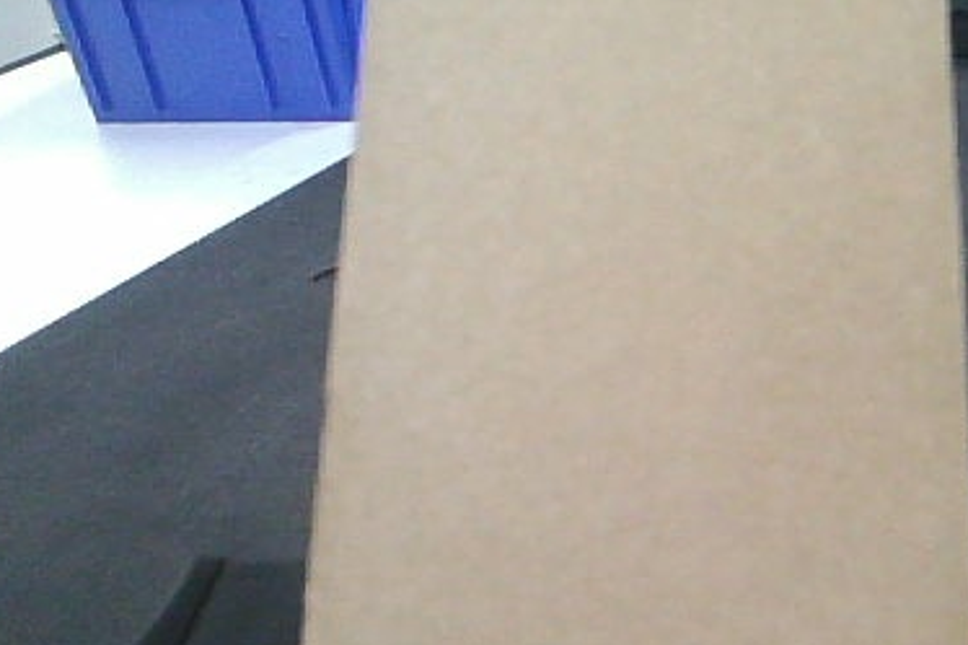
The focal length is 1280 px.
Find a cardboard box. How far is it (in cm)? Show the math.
Position in the image: (643, 358)
Opposite edges: (332, 328), (966, 328)
Size in pixels = 966 − 332 = 634 px
Physical size ≈ 4.4 cm
Distance = focal length × physical size ÷ size in pixels = 1280 × 4.4 ÷ 634 = 8.9 cm
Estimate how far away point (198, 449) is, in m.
0.695
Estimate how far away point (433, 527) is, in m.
0.085
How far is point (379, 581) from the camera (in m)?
0.085
